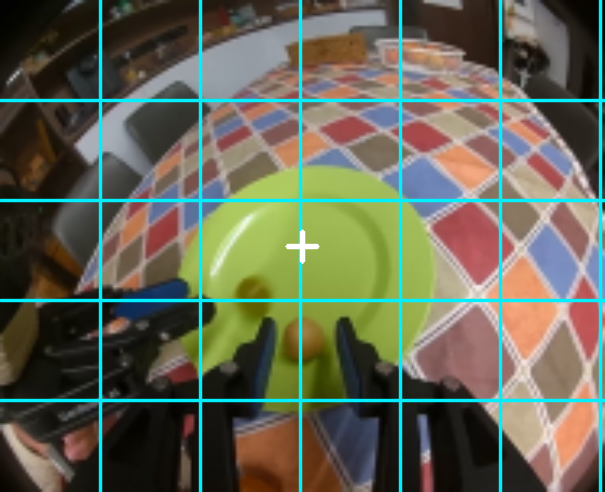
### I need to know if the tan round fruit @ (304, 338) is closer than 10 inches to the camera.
yep

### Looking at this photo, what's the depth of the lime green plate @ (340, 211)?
8 inches

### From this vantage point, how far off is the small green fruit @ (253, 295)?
7 inches

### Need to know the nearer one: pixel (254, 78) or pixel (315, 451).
pixel (315, 451)

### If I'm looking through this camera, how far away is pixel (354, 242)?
7 inches

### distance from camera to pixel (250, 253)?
8 inches

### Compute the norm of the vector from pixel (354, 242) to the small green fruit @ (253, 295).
4 inches

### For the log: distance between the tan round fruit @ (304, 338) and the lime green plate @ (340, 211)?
5 inches

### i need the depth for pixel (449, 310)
6 inches

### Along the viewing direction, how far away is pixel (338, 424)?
5 inches

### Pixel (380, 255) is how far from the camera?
7 inches

